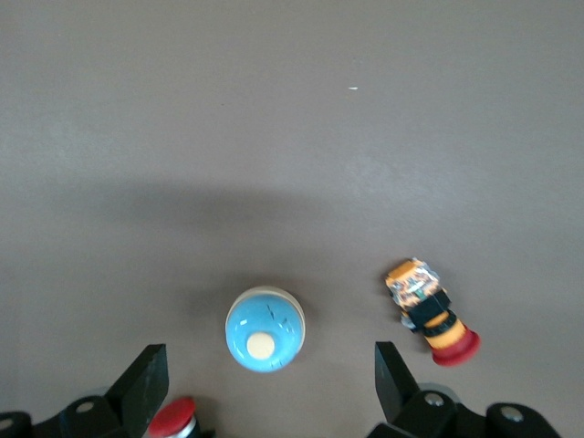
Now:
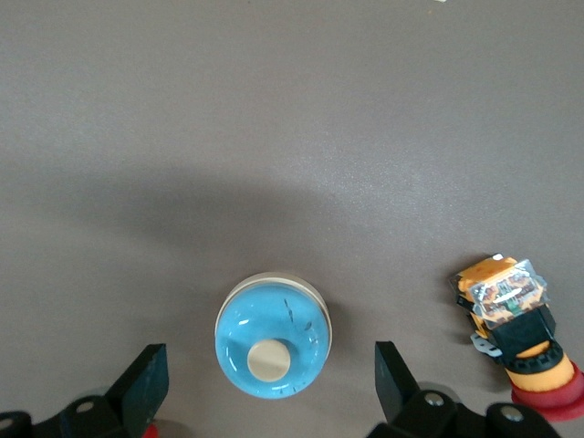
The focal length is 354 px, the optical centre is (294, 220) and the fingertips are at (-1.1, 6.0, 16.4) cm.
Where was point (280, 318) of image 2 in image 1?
[265, 317]
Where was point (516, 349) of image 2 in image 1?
[423, 322]
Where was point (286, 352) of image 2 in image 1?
[271, 339]
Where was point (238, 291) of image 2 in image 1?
[240, 300]
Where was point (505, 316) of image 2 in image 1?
[414, 301]
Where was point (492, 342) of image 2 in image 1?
[409, 319]
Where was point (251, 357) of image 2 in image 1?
[249, 344]
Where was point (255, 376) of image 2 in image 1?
[254, 357]
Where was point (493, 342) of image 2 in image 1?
[409, 319]
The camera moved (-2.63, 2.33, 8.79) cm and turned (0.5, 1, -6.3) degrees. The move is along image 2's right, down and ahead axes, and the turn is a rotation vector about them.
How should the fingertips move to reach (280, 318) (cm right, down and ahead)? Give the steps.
Match in image 1: (265, 317)
Lens distortion: small
Corrected for the turn = (265, 317) rotated by (-0.5, -1, 6.3) degrees = (248, 316)
Parallax in x = 248 − 280 = -32 px
Pixels from centre = 248 − 294 = -46 px
Depth = (focal length × move right − pixels from centre × move ahead) / parallax = (354 × (-2.63) − (-46) × 8.79) / (-32) = (-931.02 − (-404.34)) / (-32) = -526.68 / (-32) = 16.5 cm
Right of the camera = (x − centre x) × depth / focal length = (280 − 294) × 16.5 / 354 = -0.7 cm
Down from the camera = (y − centre y) × depth / focal length = (318 − 220) × 16.5 / 354 = 4.6 cm
From the fingertips = (right, down, depth) − fingertips = (-0.7, 4.6, 16.5) − (-1.1, 6.0, 16.4) = (0.4, -1.4, 0.1) cm
If I closed now, would that point be between the fingertips? maybe
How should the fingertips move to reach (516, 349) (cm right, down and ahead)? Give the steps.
Match in image 1: (423, 322)
Lens distortion: small
Corrected for the turn = (423, 322) rotated by (-0.5, -1, 6.3) degrees = (404, 338)
Parallax in x = 404 − 516 = -112 px
Pixels from centre = 404 − 294 = 110 px
Depth = (focal length × move right − pixels from centre × move ahead) / parallax = (354 × (-2.63) − 110 × 8.79) / (-112) = (-931.02 − 966.9) / (-112) = -1897.92 / (-112) = 16.9 cm
Right of the camera ≈ 10.7 cm
Down from the camera ≈ 6.3 cm
From the fingertips = (right, down, depth) − fingertips = (10.7, 6.3, 16.9) − (-1.1, 6.0, 16.4) = (11.8, 0.3, 0.5) cm
If I closed now, would that point be between the fingertips? no
